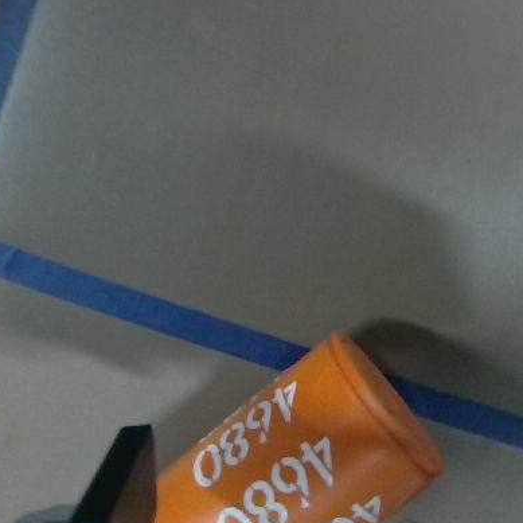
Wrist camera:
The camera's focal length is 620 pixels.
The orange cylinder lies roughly 0.4in from the fingertips.
